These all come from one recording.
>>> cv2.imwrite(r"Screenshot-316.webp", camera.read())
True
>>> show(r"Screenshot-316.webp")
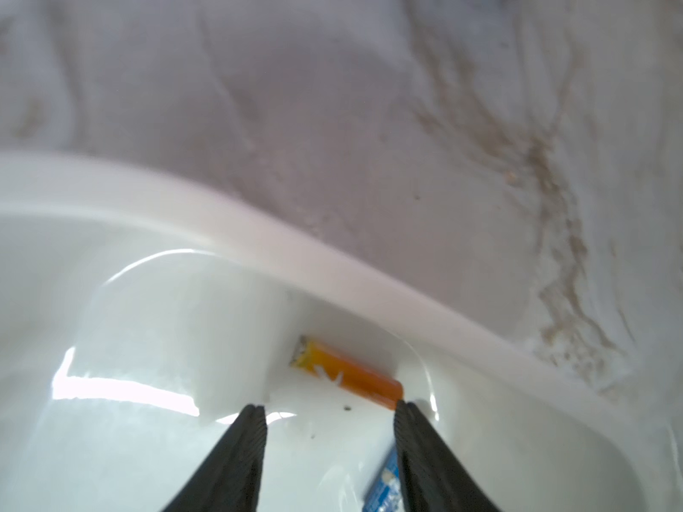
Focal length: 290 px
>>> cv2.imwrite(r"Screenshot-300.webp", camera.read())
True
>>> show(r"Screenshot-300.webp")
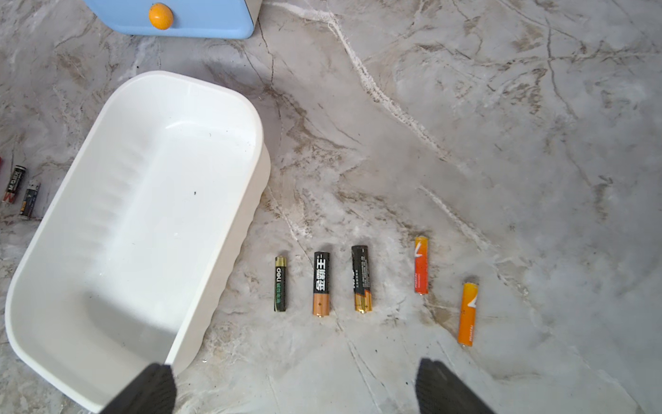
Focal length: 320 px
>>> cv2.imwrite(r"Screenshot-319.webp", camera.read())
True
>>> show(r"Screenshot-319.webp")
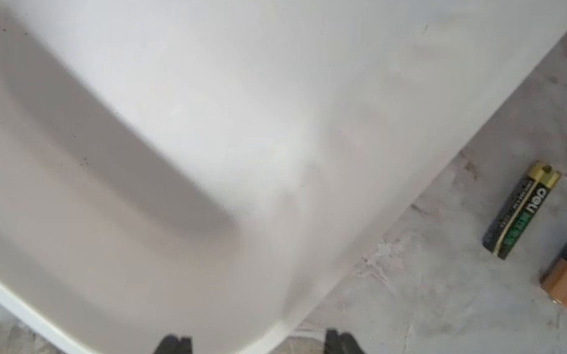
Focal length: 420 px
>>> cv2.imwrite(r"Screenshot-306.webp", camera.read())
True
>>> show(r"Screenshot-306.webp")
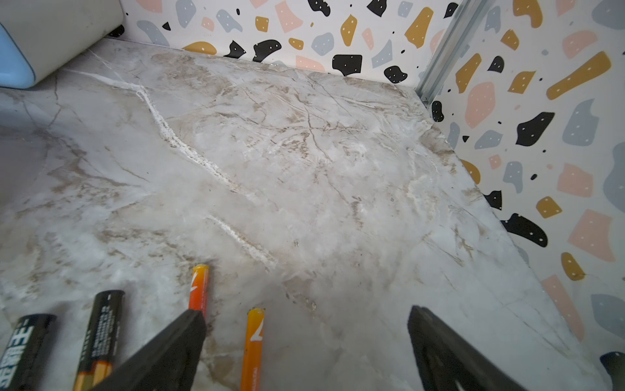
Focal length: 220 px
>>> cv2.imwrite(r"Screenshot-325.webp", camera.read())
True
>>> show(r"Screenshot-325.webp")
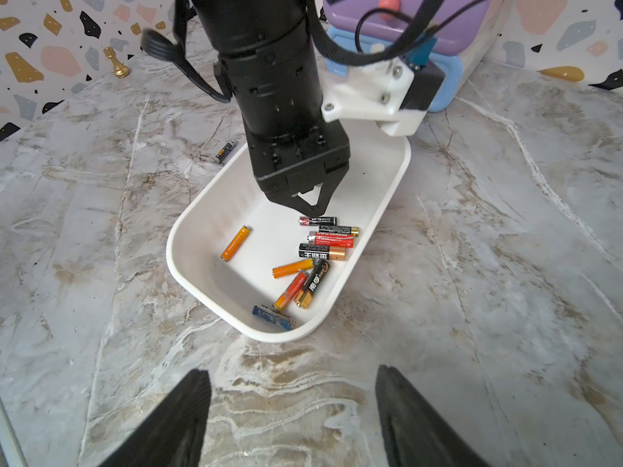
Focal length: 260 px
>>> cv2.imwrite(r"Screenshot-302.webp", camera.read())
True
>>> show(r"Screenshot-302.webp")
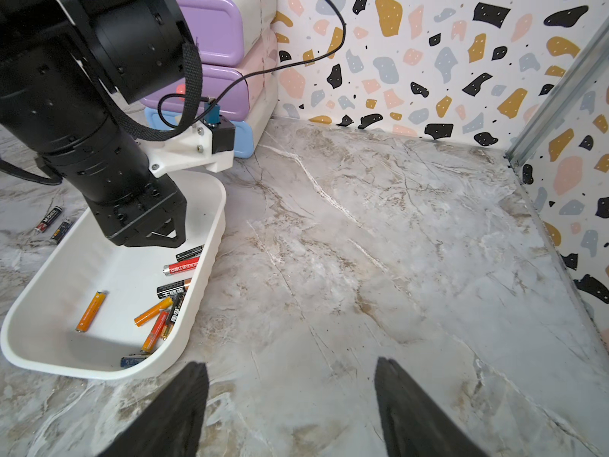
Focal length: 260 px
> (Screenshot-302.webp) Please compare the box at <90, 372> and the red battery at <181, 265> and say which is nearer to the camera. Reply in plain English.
The box, it seems.
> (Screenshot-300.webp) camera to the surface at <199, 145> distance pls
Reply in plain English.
Roughly 12.6 inches.
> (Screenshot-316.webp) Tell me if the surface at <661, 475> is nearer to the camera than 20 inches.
yes
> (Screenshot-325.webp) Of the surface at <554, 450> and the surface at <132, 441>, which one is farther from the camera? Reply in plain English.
The surface at <554, 450>, I'd say.
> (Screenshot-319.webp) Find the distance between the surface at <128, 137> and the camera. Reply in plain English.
Looks like 6.9 inches.
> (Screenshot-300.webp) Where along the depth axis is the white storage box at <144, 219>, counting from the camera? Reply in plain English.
12.1 inches from the camera.
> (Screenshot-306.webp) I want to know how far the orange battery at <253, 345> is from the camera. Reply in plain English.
It's about 5.1 inches away.
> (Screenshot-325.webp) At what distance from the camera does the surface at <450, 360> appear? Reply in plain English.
9.2 inches from the camera.
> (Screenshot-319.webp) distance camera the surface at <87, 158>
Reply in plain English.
It's 7.0 inches away.
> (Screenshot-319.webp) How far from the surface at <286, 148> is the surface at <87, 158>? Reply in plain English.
I'd say 3.3 inches.
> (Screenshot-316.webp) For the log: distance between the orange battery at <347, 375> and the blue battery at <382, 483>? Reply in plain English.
Approximately 2.0 inches.
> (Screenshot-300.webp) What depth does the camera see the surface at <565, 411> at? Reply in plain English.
9.6 inches from the camera.
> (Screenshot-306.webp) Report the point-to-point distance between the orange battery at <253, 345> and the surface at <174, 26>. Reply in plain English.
approx 17.5 inches
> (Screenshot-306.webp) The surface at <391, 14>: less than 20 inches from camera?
yes
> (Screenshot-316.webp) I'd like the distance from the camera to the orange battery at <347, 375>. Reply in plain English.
The orange battery at <347, 375> sits about 4.1 inches away.
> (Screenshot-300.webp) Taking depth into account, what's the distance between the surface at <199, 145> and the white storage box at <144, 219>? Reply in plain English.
They're about 3.6 inches apart.
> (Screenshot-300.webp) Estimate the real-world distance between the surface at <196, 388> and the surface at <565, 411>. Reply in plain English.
About 10.9 inches.
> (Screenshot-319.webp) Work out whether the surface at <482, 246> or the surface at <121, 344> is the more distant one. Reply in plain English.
I think the surface at <482, 246>.
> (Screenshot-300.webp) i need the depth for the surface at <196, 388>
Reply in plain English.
About 10.5 inches.
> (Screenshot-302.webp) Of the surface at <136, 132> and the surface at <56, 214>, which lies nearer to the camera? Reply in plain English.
The surface at <136, 132> is closer.
